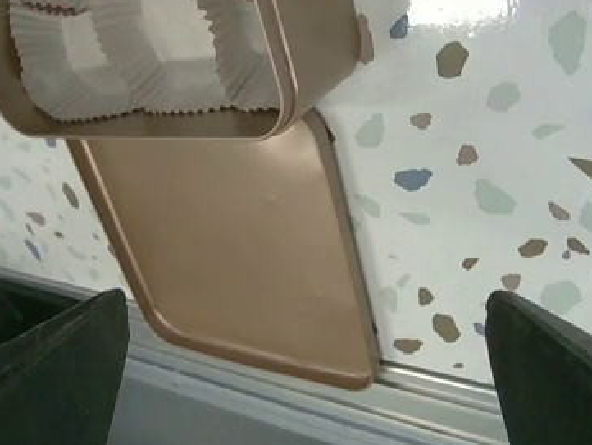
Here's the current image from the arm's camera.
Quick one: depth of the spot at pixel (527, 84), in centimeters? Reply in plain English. It's roughly 24.4 centimetres from the lens.
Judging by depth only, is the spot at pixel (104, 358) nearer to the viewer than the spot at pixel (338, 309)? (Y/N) Y
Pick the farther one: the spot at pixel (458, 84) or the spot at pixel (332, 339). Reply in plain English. The more distant is the spot at pixel (332, 339).
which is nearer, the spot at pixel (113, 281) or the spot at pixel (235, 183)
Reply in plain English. The spot at pixel (235, 183) is in front.
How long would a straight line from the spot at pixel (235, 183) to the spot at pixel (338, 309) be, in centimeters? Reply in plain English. Best guess: 9.2 centimetres.
